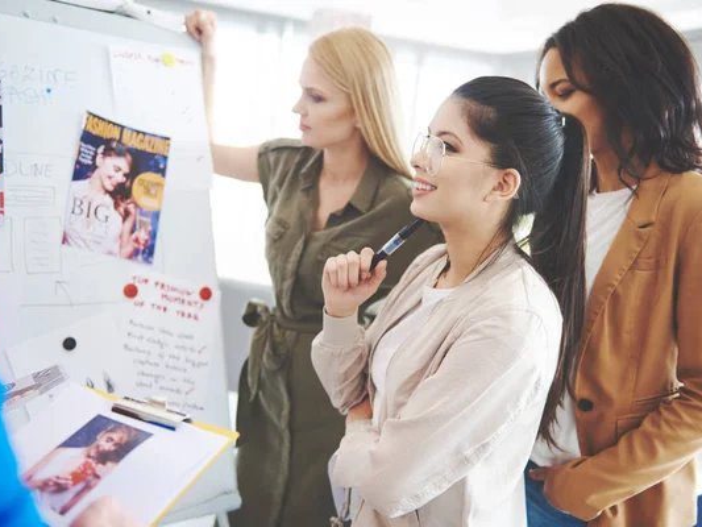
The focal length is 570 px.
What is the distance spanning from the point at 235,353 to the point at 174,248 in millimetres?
2040

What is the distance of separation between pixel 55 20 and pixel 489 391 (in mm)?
1061

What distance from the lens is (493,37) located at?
3.13 meters

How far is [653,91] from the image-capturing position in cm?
101

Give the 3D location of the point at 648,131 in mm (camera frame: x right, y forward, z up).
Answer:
(529, 1021, 235)

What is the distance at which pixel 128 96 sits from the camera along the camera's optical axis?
1.18 m

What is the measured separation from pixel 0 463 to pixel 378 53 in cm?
125

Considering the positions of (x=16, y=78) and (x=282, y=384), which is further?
(x=282, y=384)

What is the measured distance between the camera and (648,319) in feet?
3.34

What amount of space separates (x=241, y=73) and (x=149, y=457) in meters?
2.71

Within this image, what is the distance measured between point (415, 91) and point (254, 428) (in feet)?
8.13

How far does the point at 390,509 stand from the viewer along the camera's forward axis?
2.79ft

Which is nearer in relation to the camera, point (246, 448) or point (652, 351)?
point (652, 351)

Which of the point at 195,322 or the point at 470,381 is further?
the point at 195,322

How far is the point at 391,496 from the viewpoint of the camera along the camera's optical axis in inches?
32.9

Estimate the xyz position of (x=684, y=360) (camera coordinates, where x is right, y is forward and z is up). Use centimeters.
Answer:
(57, 98, -16)

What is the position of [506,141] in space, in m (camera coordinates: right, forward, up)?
(0.25, 0.92, 0.20)

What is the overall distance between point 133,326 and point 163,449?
1.18 feet

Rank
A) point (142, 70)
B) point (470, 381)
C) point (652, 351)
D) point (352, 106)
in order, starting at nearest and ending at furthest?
point (470, 381)
point (652, 351)
point (142, 70)
point (352, 106)

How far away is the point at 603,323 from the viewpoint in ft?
3.41

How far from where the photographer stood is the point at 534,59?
3.25m

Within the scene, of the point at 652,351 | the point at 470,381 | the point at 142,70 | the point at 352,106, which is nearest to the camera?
the point at 470,381

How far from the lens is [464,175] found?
939mm
